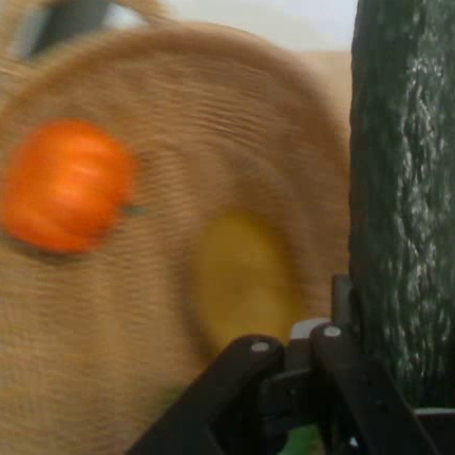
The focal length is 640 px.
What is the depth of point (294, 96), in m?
0.364
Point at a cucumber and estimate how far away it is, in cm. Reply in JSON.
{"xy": [416, 26], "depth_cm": 14.4}
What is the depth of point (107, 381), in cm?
37.0
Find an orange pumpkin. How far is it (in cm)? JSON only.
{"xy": [67, 183], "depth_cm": 34.8}
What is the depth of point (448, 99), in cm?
14.6
